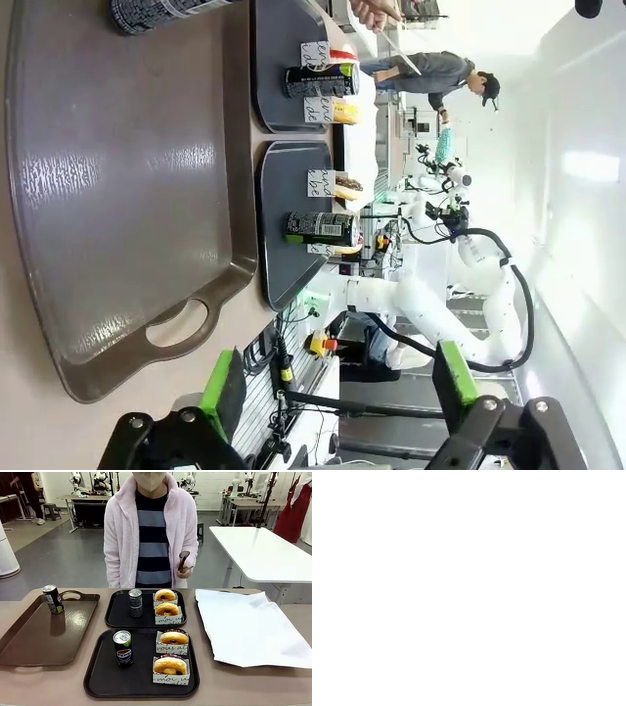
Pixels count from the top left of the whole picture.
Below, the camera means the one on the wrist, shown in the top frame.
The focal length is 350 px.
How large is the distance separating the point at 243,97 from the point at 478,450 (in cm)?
39.6

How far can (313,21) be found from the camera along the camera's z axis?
0.592 metres

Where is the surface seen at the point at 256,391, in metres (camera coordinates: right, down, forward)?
(-0.166, 0.357, 0.855)

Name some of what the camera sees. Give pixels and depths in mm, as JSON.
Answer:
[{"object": "glossy brown handled tray", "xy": [119, 225], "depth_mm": 246}]

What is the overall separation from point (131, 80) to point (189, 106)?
7.9 cm

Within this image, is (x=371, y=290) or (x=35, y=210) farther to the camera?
(x=371, y=290)

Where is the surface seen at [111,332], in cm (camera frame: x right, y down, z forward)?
(-16.7, 6.4, 24.4)

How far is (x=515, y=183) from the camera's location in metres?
4.076

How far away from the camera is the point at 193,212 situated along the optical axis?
339 millimetres

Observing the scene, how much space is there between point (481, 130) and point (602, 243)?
7.577 ft

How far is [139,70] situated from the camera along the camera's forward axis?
0.238 m

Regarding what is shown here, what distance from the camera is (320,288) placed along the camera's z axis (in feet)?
3.643

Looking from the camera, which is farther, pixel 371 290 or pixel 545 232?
pixel 545 232

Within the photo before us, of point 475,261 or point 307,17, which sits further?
point 475,261

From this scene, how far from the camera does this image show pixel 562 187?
120.78 inches

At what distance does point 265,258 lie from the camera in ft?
1.616

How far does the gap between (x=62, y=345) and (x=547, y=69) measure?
4552 millimetres

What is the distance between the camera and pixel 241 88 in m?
0.367
